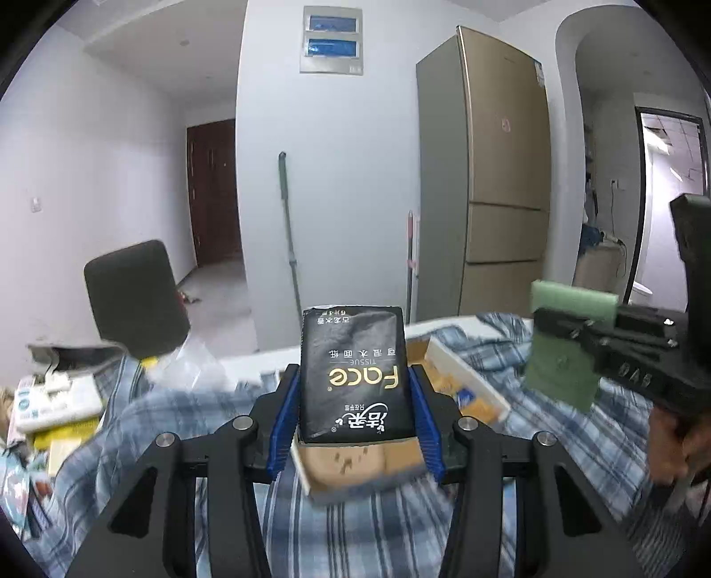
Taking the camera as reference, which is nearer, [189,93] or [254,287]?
[254,287]

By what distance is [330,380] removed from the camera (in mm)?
107

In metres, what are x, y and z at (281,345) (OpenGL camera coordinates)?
(-0.425, -0.257, -1.517)

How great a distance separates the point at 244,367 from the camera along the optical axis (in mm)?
414

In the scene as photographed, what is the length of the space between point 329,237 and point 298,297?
352 mm

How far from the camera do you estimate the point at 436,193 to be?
3.905 ft

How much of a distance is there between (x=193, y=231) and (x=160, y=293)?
10.589 ft

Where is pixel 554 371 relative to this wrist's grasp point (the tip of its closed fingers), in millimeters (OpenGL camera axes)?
(143, -16, -22)

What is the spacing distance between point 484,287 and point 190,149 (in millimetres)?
4012

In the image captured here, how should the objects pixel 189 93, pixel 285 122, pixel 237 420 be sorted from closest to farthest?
pixel 237 420
pixel 285 122
pixel 189 93

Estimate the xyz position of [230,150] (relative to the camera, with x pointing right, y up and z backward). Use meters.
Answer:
(-1.718, 2.069, -3.087)

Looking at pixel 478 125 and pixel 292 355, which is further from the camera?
pixel 478 125

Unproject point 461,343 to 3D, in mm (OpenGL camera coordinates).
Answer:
(192, -77, -464)

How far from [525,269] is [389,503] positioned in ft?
4.087

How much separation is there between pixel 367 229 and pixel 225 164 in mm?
2986

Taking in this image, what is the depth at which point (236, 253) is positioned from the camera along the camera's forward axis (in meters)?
3.662

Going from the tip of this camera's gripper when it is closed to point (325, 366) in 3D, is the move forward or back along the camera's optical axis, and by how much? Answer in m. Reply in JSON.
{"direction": "back", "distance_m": 0.020}

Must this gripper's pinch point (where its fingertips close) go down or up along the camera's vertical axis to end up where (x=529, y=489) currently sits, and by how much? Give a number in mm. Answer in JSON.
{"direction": "down", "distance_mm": 20}

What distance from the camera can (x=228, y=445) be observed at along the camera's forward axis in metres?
0.064

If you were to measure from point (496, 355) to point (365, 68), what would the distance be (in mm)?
1448

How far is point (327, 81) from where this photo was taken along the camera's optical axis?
1030 mm

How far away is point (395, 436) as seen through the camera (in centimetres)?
9.6

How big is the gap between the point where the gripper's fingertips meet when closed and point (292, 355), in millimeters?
340

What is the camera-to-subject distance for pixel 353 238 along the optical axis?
4.522 feet

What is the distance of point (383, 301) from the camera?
61.20 inches

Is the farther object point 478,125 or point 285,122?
point 285,122

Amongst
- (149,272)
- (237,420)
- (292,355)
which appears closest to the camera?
(237,420)
